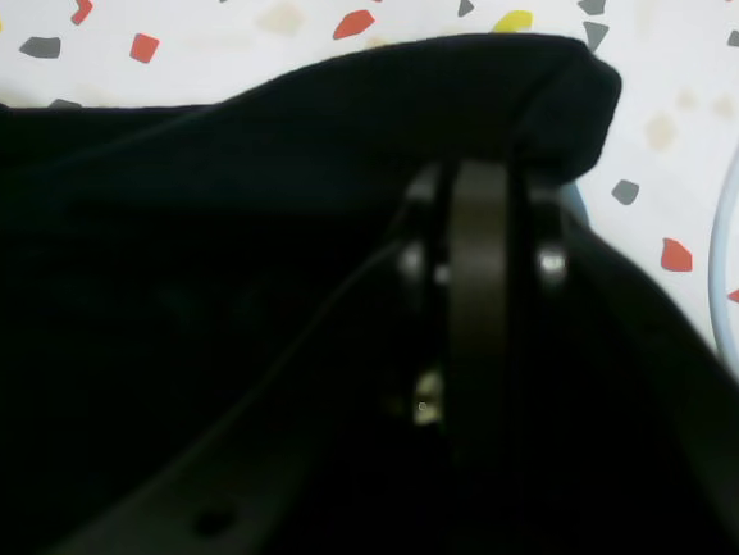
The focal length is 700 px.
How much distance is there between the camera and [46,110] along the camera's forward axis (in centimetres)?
19.6

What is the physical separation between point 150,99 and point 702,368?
0.168 metres

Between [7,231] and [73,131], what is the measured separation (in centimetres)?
2.7

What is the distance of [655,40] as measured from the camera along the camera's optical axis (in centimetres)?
18.2

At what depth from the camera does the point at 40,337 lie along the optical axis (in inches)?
6.63

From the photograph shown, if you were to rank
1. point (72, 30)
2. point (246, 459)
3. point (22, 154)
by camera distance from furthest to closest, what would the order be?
1. point (72, 30)
2. point (22, 154)
3. point (246, 459)

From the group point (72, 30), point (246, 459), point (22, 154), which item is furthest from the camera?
point (72, 30)

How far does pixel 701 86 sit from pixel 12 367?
179mm

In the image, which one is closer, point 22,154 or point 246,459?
point 246,459

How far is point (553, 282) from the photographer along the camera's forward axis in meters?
0.095

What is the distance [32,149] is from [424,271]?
11.8 cm

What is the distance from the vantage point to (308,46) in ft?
0.648

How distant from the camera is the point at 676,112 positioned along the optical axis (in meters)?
0.175

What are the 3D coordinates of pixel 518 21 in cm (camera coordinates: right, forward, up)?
(4.2, 19.0, 7.1)

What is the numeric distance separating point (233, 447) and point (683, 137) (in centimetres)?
14.9

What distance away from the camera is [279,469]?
0.066m

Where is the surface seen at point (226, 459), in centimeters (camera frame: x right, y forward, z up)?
(-1.3, 6.8, -1.7)

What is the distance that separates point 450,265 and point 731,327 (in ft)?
0.310

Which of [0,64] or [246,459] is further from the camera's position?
[0,64]

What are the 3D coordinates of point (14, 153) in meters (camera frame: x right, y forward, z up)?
(-0.079, 0.178, 0.029)

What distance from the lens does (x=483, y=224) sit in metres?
0.099

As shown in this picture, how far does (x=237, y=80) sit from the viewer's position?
19.7 centimetres
